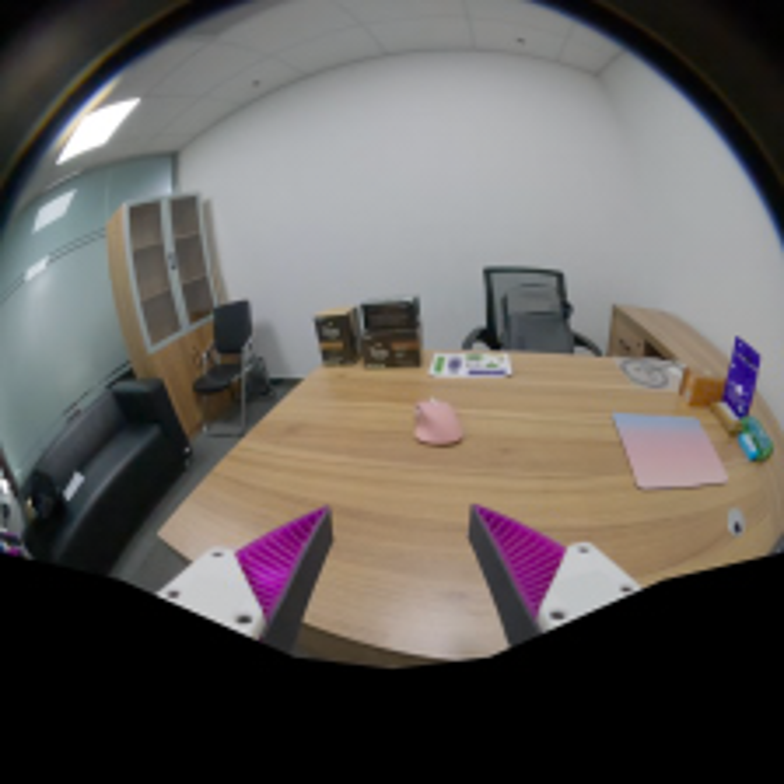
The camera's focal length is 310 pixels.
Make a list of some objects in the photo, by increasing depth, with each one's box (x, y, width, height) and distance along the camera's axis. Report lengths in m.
- pink computer mouse: [413, 399, 49, 45], 0.505 m
- brown cardboard box: [360, 298, 60, 34], 0.718 m
- brown cardboard box: [360, 326, 60, 42], 0.753 m
- brown cardboard box: [315, 308, 42, 60], 0.789 m
- wooden cabinet: [606, 304, 62, 53], 1.085 m
- black office chair: [462, 266, 140, 91], 1.251 m
- wooden cabinet: [105, 196, 112, 238], 1.597 m
- black office chair: [192, 301, 70, 137], 2.061 m

